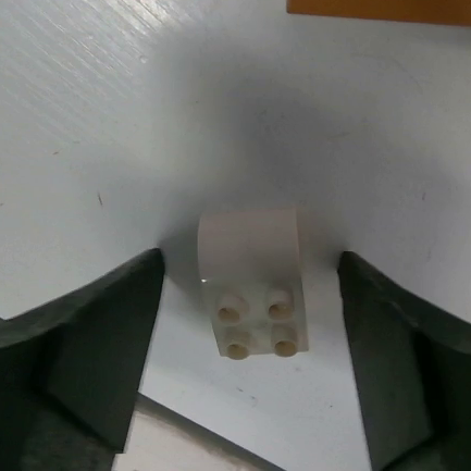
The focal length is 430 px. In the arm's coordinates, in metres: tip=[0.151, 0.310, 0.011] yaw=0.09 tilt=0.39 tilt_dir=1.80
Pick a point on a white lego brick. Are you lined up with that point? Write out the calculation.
White lego brick: pixel (255, 281)
Going straight down, the gripper lands at: (250, 260)
Error right in the picture ~ 0.003 m
Error up in the picture ~ 0.004 m
Picture right, in the arm's axes = (cos(yaw), sin(yaw)) = (cos(0.09), sin(0.09)) = (0.996, 0.090)
Picture up, in the arm's axes = (-sin(yaw), cos(yaw)) = (-0.090, 0.996)
Move = error right * picture right + error up * picture up = 0.003 * (0.996, 0.090) + 0.004 * (-0.090, 0.996) = (0.003, 0.004) m
New position = tip + move = (0.151, 0.310) + (0.003, 0.004) = (0.154, 0.314) m
Length of the move = sqrt(0.003**2 + 0.004**2) = 0.005 m
Lined up (within 0.02 m)? 0.005 < 0.02, so yes
